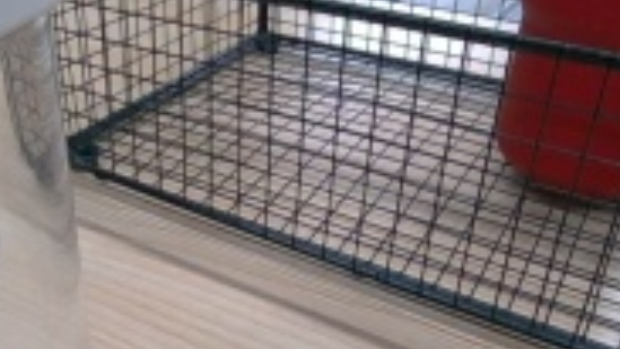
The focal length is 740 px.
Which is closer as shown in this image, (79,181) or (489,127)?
(79,181)

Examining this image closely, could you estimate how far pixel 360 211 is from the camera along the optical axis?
0.33 meters

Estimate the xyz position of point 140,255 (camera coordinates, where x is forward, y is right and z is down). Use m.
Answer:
(0.291, -0.069, 0.033)

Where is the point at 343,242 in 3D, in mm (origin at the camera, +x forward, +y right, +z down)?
(297, 12, 27)

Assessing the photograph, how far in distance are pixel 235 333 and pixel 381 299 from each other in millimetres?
56

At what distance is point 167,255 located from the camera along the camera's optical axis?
292mm

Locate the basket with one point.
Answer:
[343, 144]

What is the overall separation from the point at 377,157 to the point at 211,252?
0.352 ft

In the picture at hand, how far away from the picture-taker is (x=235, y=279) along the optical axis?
0.28m

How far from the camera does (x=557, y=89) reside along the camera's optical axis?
12.08 inches

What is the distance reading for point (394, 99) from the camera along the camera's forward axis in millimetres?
428

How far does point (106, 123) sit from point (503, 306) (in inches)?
8.70

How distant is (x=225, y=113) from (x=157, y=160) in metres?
0.06

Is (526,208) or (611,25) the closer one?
(611,25)

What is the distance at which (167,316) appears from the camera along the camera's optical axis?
25.9 centimetres

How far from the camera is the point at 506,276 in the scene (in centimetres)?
29.1

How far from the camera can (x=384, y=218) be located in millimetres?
321
